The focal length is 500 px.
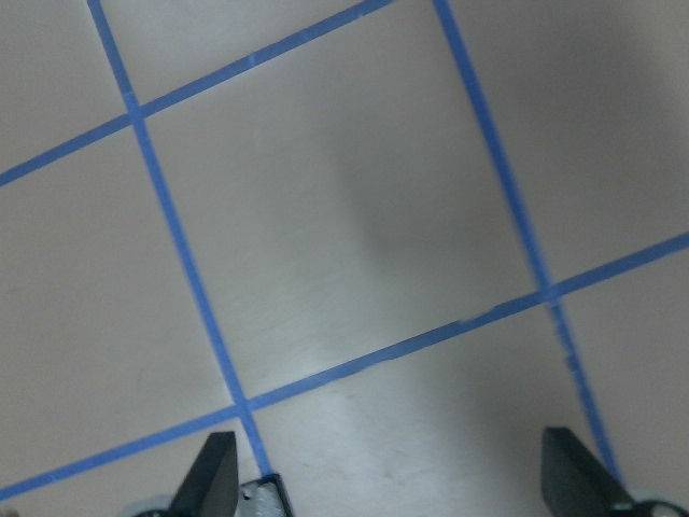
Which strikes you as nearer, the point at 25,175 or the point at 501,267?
the point at 501,267

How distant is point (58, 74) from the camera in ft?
1.28

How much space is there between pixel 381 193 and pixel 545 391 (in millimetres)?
185

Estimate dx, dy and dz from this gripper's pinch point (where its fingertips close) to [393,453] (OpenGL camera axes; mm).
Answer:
(22, -86, -211)

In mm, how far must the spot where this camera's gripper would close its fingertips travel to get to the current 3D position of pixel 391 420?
220

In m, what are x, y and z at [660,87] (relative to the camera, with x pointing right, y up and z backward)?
(0.215, 0.119, -0.342)

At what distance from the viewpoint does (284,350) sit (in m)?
0.38

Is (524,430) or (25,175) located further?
(25,175)

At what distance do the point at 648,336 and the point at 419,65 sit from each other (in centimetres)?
25.1

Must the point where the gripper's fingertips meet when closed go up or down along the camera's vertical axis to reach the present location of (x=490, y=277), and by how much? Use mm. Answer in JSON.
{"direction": "up", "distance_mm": 45}

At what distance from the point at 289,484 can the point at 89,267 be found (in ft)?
0.75

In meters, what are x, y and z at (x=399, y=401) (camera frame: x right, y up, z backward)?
(0.039, -0.104, -0.369)

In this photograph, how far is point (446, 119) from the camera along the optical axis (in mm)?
358

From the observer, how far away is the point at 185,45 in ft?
1.24

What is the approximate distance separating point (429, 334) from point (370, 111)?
0.17 metres

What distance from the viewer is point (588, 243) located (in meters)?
0.35

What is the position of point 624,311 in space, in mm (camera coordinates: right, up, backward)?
(195, -36, -350)

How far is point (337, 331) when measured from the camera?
14.67 inches

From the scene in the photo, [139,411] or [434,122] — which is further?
[139,411]

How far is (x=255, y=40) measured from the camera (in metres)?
0.37

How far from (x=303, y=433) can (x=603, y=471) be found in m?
0.29

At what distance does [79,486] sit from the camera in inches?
15.78

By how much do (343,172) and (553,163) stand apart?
0.15 meters

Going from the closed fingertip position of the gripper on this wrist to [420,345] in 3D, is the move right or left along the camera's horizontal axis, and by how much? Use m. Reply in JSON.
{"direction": "right", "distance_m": 0.041}

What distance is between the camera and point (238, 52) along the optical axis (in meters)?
0.37
